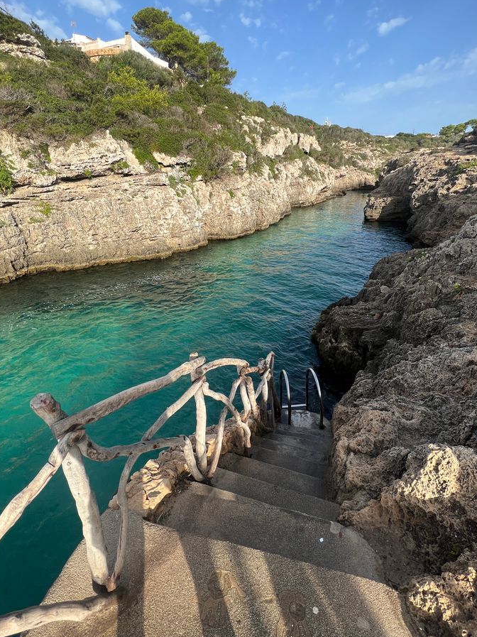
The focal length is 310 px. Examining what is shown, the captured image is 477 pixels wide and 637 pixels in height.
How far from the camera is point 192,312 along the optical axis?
50.8 ft

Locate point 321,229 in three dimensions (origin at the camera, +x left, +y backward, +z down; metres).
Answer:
(-9.20, -33.40, -9.95)

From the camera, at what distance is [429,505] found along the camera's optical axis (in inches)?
148

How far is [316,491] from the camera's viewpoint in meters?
5.66

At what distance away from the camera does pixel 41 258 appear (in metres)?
20.6

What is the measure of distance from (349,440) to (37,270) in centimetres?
2248

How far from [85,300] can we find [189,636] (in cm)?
1648

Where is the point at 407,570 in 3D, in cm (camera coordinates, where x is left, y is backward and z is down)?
(-179, -347, 266)

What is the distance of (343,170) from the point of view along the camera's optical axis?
65095mm

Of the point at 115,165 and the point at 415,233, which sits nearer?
the point at 115,165

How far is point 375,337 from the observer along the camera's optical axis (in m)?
10.4

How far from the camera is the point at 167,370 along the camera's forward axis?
11.4 m

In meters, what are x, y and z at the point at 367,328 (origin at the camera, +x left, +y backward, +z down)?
(-4.54, -10.92, 0.30)

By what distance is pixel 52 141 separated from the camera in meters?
20.4

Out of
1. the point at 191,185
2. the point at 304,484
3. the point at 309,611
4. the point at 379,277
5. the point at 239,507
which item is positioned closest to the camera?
the point at 309,611

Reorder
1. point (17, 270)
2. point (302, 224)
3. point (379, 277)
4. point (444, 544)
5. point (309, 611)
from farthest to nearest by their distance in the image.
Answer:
1. point (302, 224)
2. point (17, 270)
3. point (379, 277)
4. point (444, 544)
5. point (309, 611)

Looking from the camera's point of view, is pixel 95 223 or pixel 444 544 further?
pixel 95 223

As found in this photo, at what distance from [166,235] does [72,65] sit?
2147 cm

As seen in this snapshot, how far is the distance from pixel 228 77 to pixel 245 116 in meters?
12.3

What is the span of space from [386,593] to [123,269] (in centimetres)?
2156

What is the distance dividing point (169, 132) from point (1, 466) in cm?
2697

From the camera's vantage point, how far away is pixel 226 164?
29.8m

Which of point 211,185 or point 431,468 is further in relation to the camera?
point 211,185
